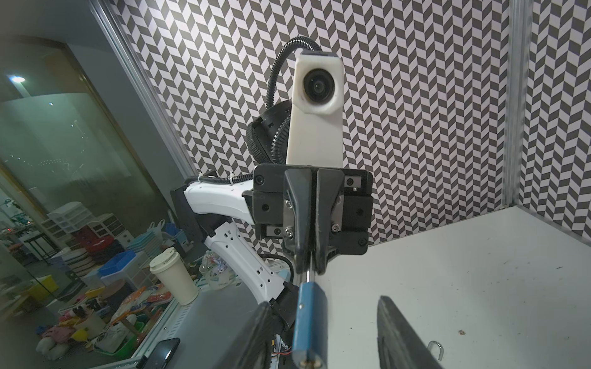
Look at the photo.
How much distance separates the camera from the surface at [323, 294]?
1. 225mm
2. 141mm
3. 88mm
3
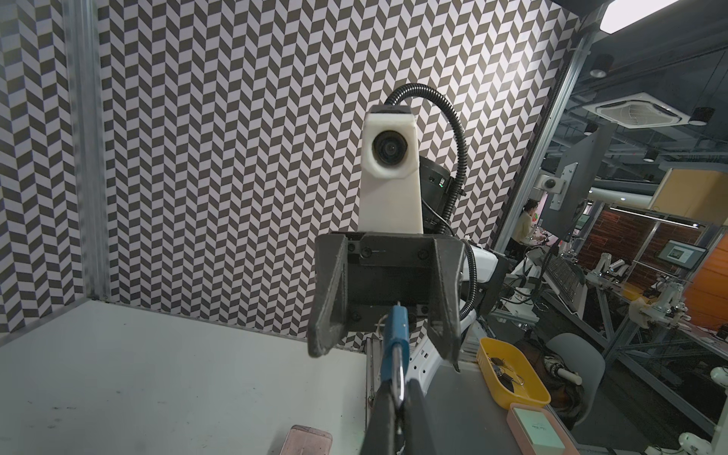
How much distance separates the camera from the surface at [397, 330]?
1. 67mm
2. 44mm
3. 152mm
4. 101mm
4
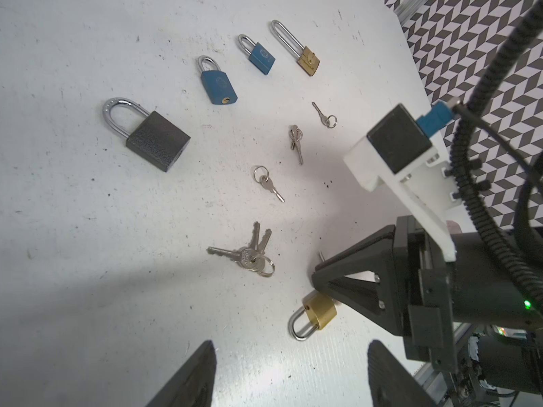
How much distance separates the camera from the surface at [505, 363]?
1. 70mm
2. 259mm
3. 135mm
2
